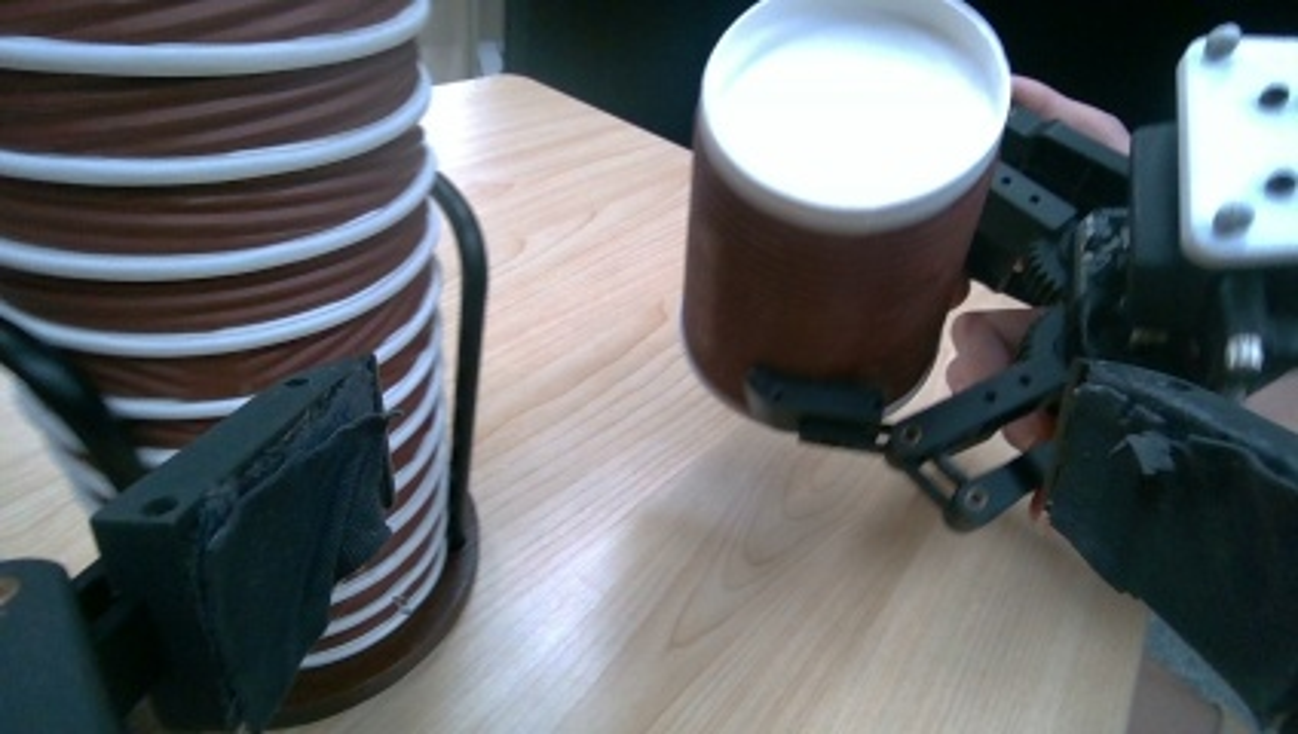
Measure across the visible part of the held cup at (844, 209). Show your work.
Physical size ≈ 6.9 cm
Opposite edges: (692, 197), (979, 220)
Size in pixels = √((979 − 692)² + (220 − 197)²) = 288 px
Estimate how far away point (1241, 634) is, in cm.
6.6
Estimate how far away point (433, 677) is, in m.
0.196
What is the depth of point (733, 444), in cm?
29.1
